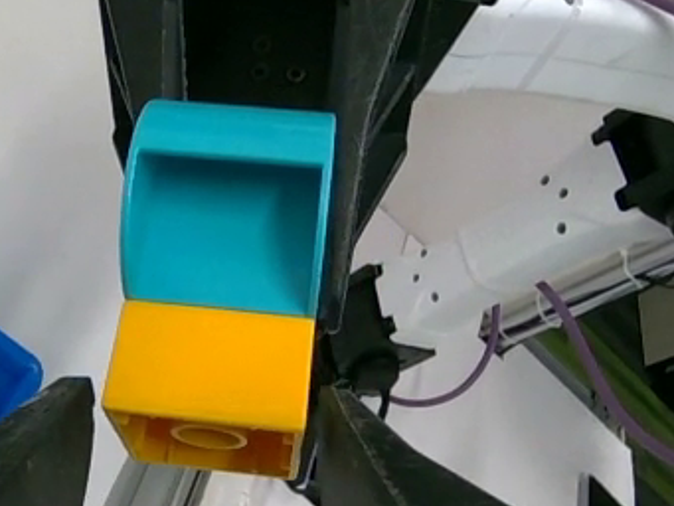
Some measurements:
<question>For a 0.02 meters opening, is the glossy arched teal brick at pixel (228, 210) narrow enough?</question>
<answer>no</answer>
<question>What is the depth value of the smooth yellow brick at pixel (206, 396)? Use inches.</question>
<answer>4.7</answer>
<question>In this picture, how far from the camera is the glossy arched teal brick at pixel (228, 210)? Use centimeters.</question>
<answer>12.8</answer>
